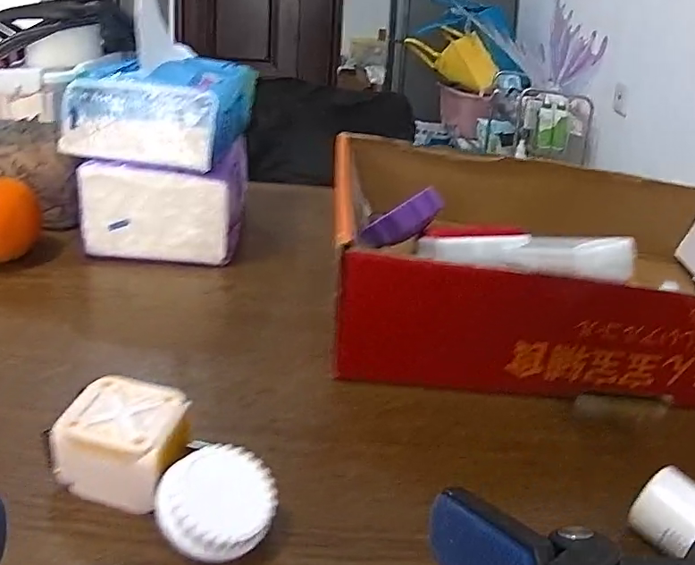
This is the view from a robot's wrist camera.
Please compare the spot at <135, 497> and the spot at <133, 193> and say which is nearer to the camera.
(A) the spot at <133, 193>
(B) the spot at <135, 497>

(B)

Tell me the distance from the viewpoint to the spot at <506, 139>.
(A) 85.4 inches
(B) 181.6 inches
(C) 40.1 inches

(A)

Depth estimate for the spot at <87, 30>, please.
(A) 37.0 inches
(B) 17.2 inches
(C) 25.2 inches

(B)

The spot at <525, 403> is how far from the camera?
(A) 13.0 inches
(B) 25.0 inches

(A)

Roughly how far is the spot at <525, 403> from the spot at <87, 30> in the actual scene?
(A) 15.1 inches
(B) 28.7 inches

(A)

